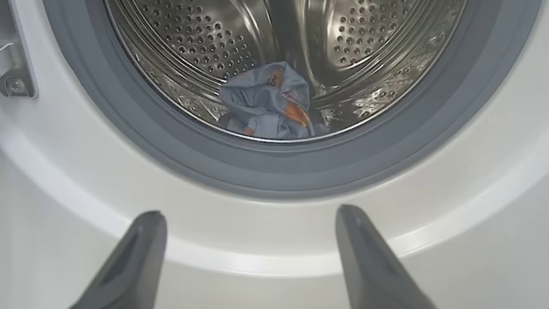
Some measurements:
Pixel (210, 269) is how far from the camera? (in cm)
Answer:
37.7 centimeters
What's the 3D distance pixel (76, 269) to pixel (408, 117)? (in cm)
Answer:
31.2 centimeters
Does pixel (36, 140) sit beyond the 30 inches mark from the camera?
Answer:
No
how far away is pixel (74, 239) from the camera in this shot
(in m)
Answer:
0.350 meters
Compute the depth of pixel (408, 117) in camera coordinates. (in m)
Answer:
0.344 meters
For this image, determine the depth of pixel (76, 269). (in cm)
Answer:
37.1 centimeters
